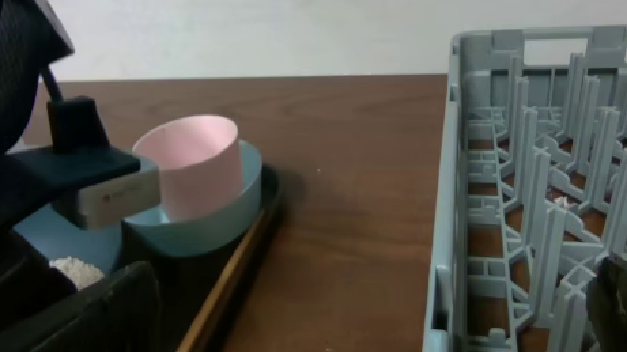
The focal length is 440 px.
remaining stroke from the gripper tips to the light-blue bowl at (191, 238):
19 cm.
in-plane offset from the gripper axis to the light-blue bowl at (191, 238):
13 cm to the left, 13 cm down.
